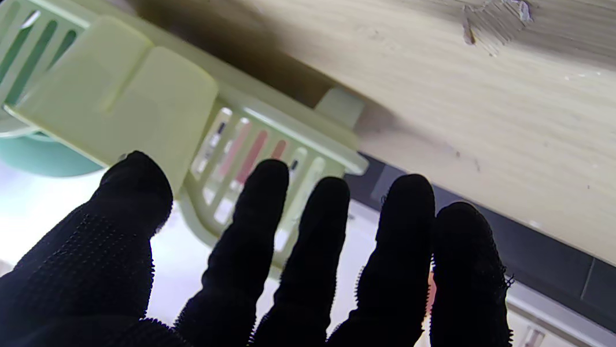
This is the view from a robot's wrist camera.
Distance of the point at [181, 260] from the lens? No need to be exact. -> 79 cm
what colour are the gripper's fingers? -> The fingers are black.
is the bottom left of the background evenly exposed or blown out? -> It's overexposed, with the white background there washed out.
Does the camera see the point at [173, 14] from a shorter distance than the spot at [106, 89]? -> no
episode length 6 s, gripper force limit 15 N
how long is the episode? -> 6 s
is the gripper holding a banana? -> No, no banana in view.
